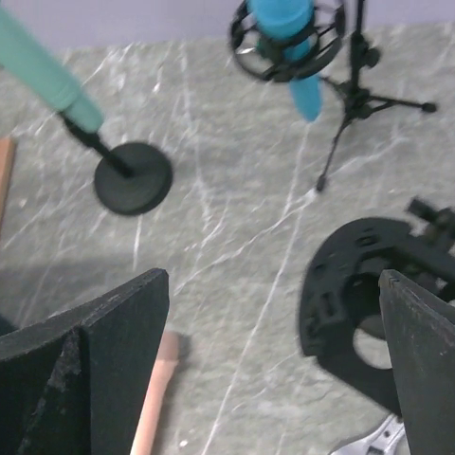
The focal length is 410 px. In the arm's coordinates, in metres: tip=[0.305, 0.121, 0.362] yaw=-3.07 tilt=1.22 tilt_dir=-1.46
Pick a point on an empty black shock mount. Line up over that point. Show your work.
Empty black shock mount: pixel (342, 284)
Going straight down, the gripper lands at: (321, 344)
Error right in the picture ≈ 0.025 m
Error up in the picture ≈ 0.005 m
Picture right, in the arm's axes = (cos(yaw), sin(yaw)) = (cos(-3.07), sin(-3.07)) = (-0.997, -0.072)
Picture up, in the arm's axes = (-sin(yaw), cos(yaw)) = (0.072, -0.997)
Move = error right · picture right + error up · picture up = 0.025 · (-0.997, -0.072) + 0.005 · (0.072, -0.997) = (-0.025, -0.007) m
Goal = tip + move = (0.305, 0.121) + (-0.025, -0.007) = (0.280, 0.114) m
Distance to move = √((-0.025)² + (-0.007)²) = 0.026 m
Lined up before moving (within 0.02 m)? 0.026 ≥ 0.02, so no
